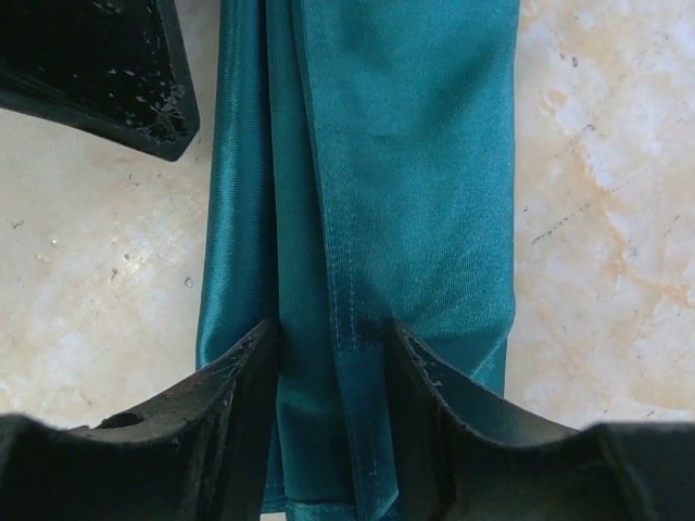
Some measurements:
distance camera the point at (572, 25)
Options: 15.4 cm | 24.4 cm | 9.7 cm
15.4 cm
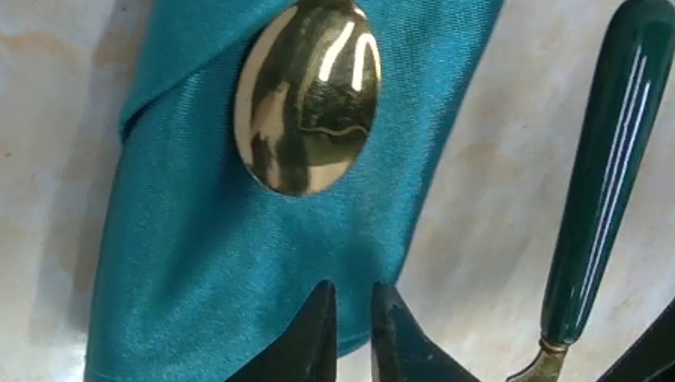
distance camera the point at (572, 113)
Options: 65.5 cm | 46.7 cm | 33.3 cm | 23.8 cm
23.8 cm
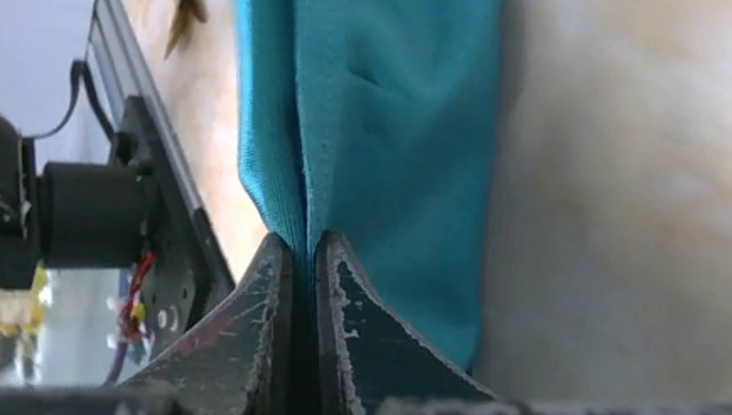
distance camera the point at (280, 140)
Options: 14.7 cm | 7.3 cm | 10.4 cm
14.7 cm
